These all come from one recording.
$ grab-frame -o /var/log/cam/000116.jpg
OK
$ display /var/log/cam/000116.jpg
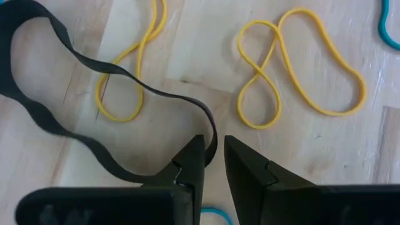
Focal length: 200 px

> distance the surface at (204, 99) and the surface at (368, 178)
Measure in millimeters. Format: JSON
{"estimate_mm": 104}
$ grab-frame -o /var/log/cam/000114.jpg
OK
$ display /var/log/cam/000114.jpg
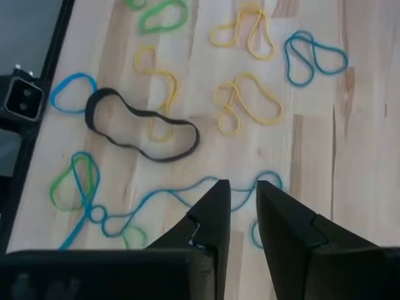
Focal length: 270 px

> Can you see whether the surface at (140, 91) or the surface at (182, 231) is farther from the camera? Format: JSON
{"estimate": "surface at (140, 91)"}
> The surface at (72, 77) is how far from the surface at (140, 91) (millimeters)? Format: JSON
{"estimate_mm": 98}
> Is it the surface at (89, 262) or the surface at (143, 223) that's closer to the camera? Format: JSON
{"estimate": "surface at (89, 262)"}
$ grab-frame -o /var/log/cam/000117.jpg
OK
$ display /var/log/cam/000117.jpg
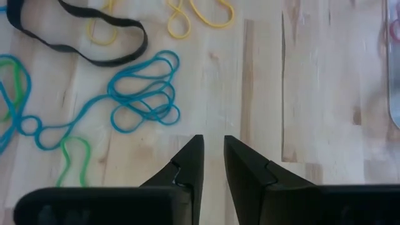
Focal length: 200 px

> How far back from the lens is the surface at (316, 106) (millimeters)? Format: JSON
{"estimate_mm": 216}
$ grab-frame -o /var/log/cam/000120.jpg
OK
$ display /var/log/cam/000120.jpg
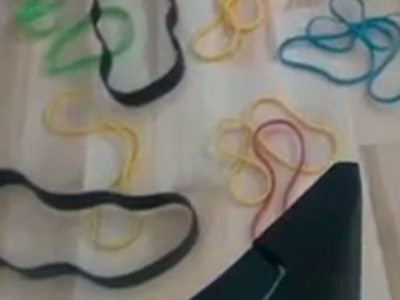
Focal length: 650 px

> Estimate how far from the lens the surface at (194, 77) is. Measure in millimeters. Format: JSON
{"estimate_mm": 472}
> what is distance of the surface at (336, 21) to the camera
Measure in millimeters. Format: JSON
{"estimate_mm": 472}
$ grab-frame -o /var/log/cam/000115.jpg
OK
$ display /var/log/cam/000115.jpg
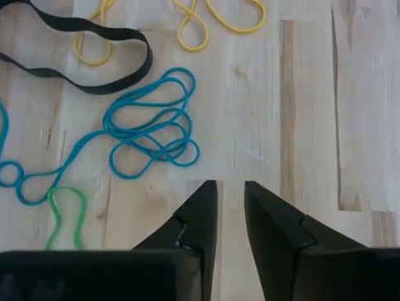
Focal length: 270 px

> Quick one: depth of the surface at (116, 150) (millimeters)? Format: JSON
{"estimate_mm": 216}
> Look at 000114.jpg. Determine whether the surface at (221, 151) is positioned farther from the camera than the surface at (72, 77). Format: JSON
{"estimate": false}
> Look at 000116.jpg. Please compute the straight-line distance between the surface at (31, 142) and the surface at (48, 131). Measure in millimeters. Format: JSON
{"estimate_mm": 12}
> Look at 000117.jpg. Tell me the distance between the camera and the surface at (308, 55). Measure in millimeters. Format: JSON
{"estimate_mm": 225}
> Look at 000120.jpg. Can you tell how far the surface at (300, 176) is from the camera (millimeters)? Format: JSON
{"estimate_mm": 412}
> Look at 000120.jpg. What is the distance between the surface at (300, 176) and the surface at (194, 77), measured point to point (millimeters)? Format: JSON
{"estimate_mm": 112}
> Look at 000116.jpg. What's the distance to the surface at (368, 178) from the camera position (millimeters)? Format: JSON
{"estimate_mm": 115}
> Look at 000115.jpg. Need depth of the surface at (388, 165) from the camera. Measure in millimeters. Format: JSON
{"estimate_mm": 202}
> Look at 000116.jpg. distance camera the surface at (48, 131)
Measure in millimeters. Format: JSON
{"estimate_mm": 123}
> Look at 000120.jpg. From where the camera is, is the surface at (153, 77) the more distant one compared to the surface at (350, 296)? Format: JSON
{"estimate": true}
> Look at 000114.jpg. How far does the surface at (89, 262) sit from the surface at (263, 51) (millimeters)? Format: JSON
{"estimate_mm": 334}
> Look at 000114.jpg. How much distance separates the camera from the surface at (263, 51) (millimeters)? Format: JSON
{"estimate_mm": 327}
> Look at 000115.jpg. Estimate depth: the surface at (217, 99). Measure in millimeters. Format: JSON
{"estimate_mm": 217}
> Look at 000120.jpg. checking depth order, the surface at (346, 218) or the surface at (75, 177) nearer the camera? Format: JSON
{"estimate": "surface at (346, 218)"}
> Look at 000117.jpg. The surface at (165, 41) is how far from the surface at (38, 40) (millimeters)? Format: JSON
{"estimate_mm": 137}
